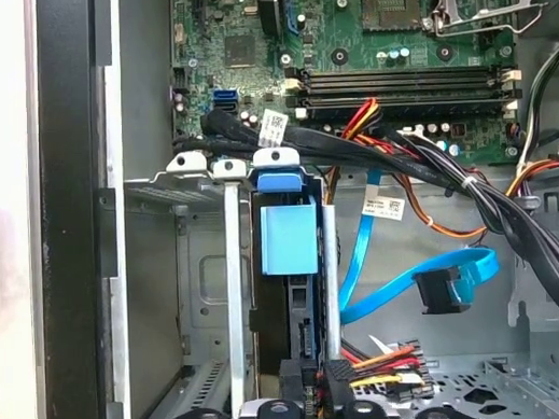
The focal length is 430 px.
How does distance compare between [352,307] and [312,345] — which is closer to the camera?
[312,345]

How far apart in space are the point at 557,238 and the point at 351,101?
15.1 centimetres

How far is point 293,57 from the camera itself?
307 millimetres

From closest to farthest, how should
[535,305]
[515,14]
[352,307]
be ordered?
[352,307] → [535,305] → [515,14]

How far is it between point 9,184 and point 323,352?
28.7cm

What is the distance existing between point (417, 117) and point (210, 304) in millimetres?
200

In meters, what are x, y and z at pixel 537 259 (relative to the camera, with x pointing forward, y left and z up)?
(0.201, -0.124, -0.024)

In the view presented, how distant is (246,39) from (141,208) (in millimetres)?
148

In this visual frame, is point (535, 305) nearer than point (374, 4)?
Yes

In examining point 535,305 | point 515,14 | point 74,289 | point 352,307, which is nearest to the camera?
point 74,289

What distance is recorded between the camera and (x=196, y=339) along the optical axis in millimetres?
314

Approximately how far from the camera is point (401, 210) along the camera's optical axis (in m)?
0.26

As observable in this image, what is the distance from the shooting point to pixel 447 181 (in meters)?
0.24

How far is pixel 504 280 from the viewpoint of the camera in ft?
1.02

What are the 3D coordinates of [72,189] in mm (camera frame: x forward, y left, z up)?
(148, 71, 7)

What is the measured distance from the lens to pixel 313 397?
0.504ft

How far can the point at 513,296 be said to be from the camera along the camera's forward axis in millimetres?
255

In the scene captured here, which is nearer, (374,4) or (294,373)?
(294,373)

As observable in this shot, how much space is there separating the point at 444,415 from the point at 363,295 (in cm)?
20.8

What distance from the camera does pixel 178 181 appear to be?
0.601ft

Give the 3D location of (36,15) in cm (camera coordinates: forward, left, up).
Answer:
(15.1, 8.5, 6.8)

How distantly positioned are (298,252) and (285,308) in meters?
0.02

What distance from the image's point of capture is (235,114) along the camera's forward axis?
30.6 centimetres
